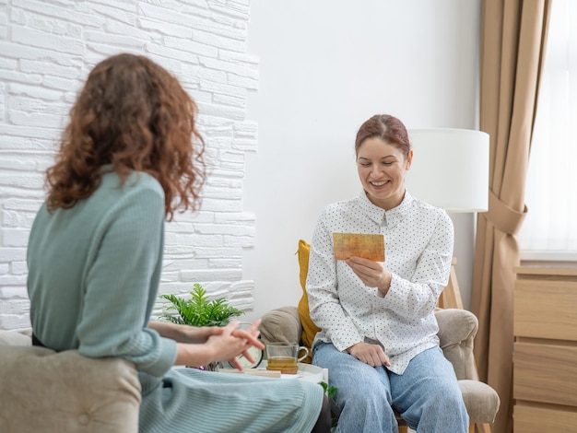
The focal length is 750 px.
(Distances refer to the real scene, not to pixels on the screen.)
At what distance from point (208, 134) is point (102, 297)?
5.08ft

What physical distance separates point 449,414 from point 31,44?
1.62 metres

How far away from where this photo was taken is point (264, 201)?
2961 mm

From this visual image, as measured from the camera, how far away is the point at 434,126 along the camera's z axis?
393 cm

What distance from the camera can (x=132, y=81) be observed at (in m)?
1.34

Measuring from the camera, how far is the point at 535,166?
389 centimetres

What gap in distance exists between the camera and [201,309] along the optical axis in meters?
2.39

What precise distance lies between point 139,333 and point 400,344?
4.29 ft

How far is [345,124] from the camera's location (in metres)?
3.38

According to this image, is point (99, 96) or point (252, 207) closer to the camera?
point (99, 96)

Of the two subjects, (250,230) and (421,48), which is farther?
(421,48)

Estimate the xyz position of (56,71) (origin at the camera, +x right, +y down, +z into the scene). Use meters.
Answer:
(-0.70, -0.44, 2.26)

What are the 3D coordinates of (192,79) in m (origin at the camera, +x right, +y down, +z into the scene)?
(-0.34, -0.49, 2.66)

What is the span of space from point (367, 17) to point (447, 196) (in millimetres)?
968

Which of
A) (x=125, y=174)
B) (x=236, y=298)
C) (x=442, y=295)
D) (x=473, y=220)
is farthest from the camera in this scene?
(x=473, y=220)

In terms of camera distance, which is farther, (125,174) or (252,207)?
(252,207)

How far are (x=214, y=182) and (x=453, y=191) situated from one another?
1056mm

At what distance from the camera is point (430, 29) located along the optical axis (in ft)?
12.8

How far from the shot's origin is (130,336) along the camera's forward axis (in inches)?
48.9

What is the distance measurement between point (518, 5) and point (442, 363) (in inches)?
89.1

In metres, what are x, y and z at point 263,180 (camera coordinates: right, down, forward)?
(-0.10, -0.14, 2.95)

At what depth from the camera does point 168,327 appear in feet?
5.34

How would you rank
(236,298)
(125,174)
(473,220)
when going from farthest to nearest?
1. (473,220)
2. (236,298)
3. (125,174)
